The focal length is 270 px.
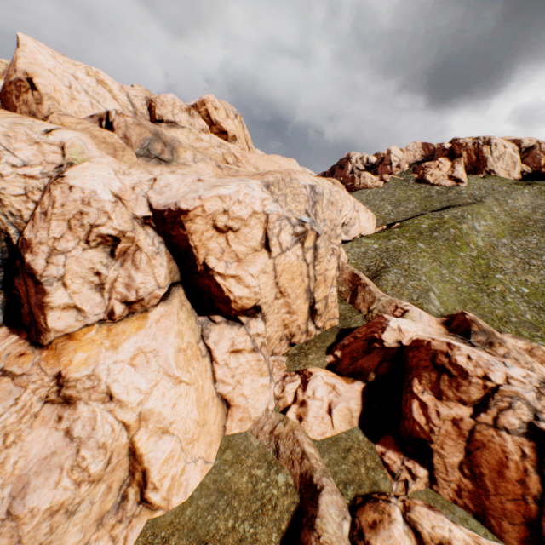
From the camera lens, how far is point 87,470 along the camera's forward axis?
11812 mm

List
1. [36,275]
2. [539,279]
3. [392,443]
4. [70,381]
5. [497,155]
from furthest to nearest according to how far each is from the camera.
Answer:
[497,155] → [539,279] → [392,443] → [36,275] → [70,381]

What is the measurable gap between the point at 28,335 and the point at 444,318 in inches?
1465

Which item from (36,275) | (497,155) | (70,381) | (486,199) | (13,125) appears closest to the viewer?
(70,381)

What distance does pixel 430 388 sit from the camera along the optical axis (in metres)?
18.0

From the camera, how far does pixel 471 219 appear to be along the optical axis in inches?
2031

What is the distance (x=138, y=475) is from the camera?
13398 millimetres

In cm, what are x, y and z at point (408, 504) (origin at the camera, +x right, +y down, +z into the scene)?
(689, 1177, 1382)

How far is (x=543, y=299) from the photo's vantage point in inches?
1432

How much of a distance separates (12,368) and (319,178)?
4366cm

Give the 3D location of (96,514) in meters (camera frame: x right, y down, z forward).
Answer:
(-7.86, 10.83, 12.18)

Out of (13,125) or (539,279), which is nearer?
(13,125)

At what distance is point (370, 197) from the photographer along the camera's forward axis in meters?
73.8

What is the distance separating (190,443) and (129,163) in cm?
2192

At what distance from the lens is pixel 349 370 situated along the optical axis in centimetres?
2259

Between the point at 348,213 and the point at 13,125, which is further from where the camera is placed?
the point at 348,213

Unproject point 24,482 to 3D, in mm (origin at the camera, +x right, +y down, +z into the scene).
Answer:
(-10184, 8612, 11180)

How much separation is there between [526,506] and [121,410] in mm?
20417

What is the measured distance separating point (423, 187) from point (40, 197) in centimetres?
8388

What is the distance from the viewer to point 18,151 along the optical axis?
1845 centimetres

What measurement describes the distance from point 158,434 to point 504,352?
89.4ft

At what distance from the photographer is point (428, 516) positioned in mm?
13227

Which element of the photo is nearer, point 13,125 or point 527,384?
point 527,384
